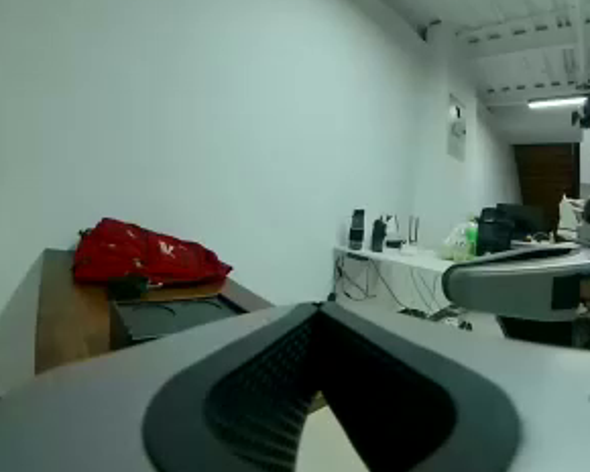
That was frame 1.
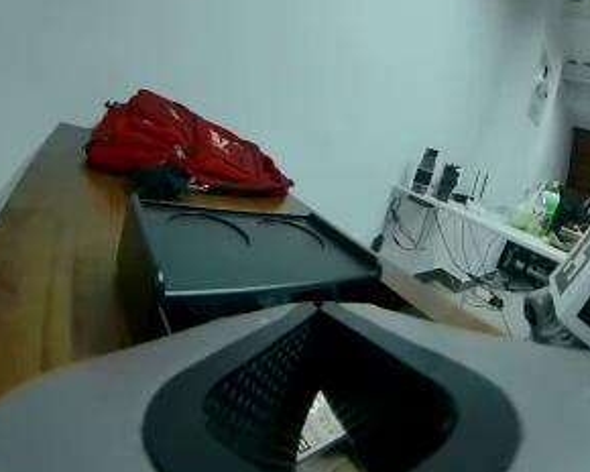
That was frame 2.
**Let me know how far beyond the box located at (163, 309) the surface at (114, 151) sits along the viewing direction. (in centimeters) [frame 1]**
45.3

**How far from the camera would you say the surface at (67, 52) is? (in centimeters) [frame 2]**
60.6

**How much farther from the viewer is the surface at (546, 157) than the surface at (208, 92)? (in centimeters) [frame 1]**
309.0

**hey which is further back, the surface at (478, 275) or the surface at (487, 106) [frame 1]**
surface at (487, 106)

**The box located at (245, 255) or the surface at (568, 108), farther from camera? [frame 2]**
surface at (568, 108)

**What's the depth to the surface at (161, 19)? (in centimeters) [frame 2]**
68.5

